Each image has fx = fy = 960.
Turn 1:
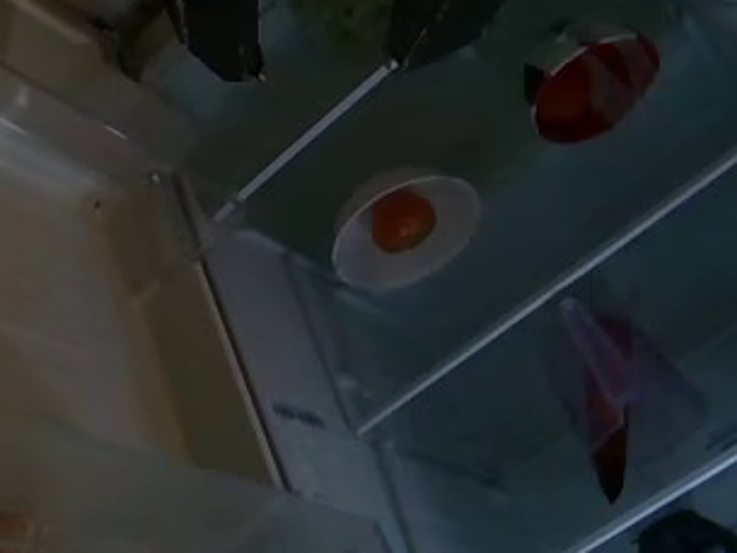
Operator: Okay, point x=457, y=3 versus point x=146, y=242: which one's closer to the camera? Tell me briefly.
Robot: point x=457, y=3
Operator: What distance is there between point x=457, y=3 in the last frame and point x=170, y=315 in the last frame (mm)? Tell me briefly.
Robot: Roughly 603mm.
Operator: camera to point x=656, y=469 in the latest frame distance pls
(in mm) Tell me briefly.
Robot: I'd say 698mm.
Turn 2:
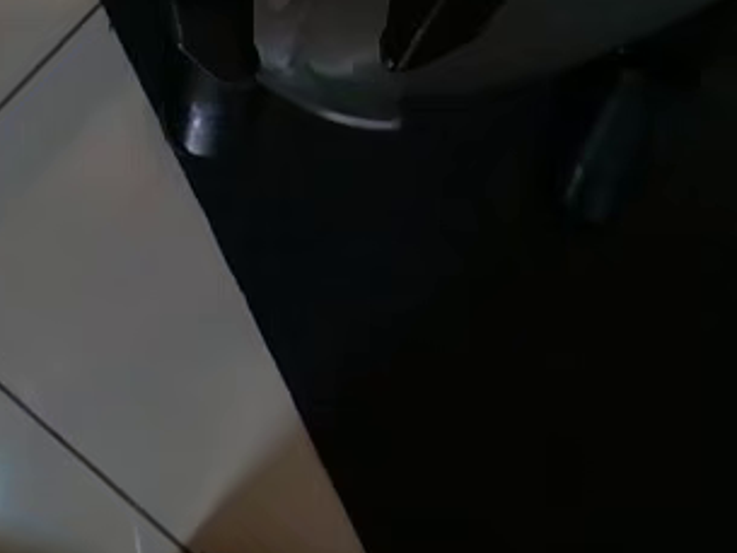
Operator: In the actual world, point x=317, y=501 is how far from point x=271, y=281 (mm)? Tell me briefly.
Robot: 152mm or so.
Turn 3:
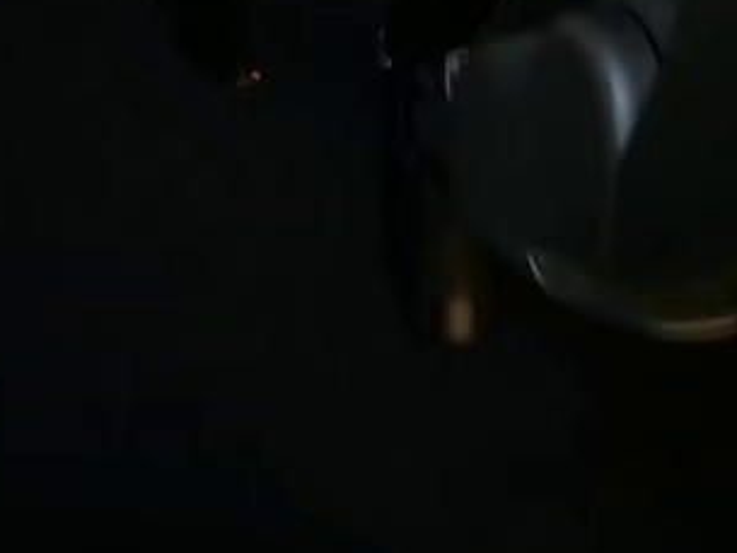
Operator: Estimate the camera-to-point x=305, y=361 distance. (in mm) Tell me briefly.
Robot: Approximately 595mm.
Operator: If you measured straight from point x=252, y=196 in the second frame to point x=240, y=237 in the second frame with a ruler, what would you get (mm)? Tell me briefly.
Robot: Estimated: 29mm.
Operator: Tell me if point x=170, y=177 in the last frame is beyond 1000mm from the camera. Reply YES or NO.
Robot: NO
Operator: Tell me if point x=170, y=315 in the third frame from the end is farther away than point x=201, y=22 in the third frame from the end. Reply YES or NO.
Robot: YES
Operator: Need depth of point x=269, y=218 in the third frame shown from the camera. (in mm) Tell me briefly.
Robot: Roughly 588mm.
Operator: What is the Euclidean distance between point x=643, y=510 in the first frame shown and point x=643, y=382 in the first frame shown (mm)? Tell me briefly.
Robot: 100mm or so.
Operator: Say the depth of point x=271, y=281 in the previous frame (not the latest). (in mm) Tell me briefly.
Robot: Its depth is about 651mm.
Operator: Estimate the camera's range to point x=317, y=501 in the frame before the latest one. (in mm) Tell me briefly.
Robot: 671mm.
